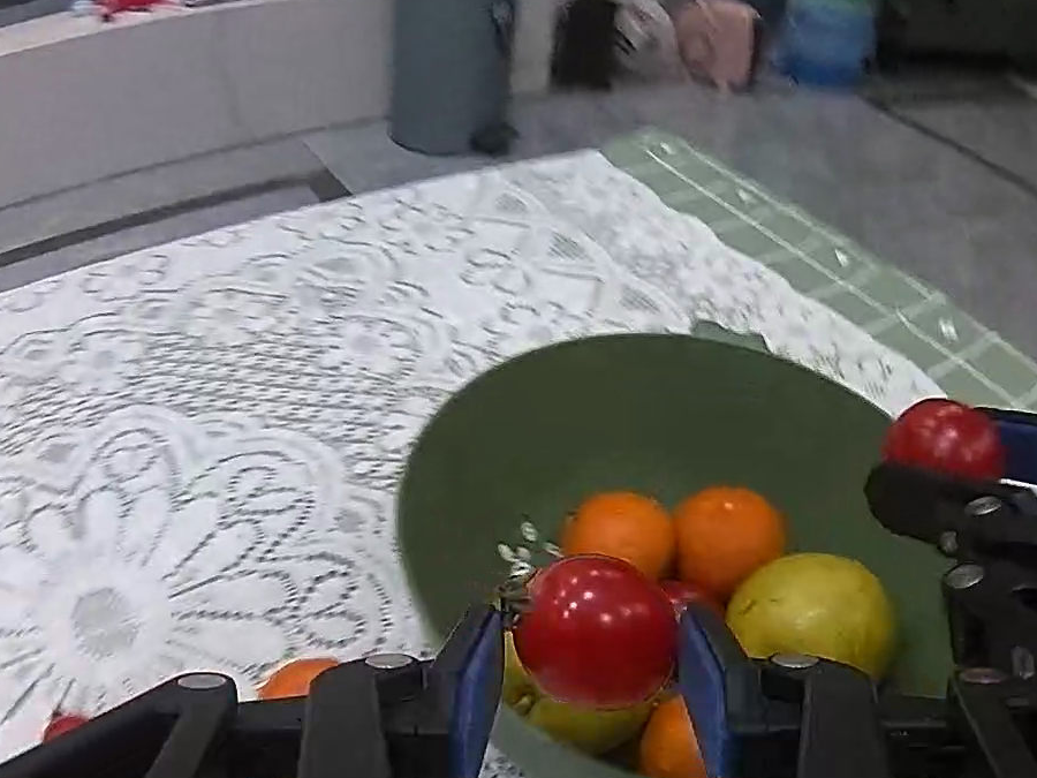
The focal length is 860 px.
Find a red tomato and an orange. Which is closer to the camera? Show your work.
Red tomato: pixel (598, 632), depth ≈ 14.3 cm
Orange: pixel (630, 528), depth ≈ 31.4 cm
Depths: 14.3 < 31.4
Closer: red tomato
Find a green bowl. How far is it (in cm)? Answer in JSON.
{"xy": [656, 414], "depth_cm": 35.3}
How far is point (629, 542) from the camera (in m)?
0.31
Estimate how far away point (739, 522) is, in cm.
32.2
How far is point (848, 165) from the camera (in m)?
1.90
